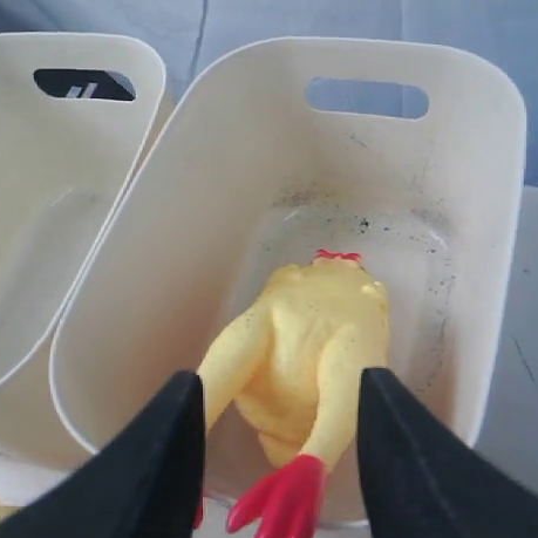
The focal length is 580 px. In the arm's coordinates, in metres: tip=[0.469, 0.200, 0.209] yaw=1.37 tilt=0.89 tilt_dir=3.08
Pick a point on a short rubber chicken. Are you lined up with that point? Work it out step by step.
Short rubber chicken: pixel (313, 328)
Where the gripper would land if lowered vertically: (316, 479)
Error right in the image ≈ -0.005 m
Error up in the image ≈ 0.079 m
Image right, in the arm's axes = (cos(yaw), sin(yaw)) = (cos(1.37), sin(1.37)) = (0.199, 0.980)
Image up, in the arm's axes = (-sin(yaw), cos(yaw)) = (-0.980, 0.199)
Move = error right · image right + error up · image up = -0.005 · (0.199, 0.980) + 0.079 · (-0.980, 0.199) = (-0.078, 0.011) m
New position = tip + move = (0.469, 0.200) + (-0.078, 0.011) = (0.391, 0.211) m
Length of the move = √((-0.078)² + 0.011²) = 0.079 m
Lined up (within 0.02 m)? 0.079 ≥ 0.02, so no
